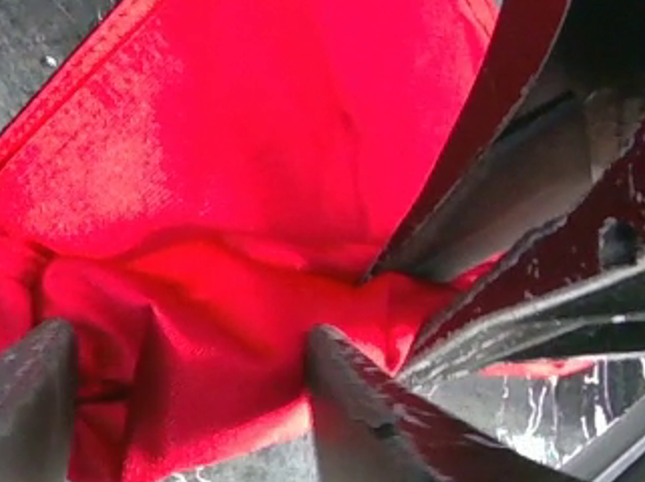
| farther from lens, pixel (57, 440) or pixel (161, 59) | pixel (161, 59) |
| pixel (581, 406) rearward offset from pixel (531, 87) | 0.171 meters |
| pixel (3, 434) distance from viewpoint | 0.085 meters |
| pixel (641, 149) observed depth | 0.133 meters |
| viewer distance to pixel (465, 472) | 0.082 meters |
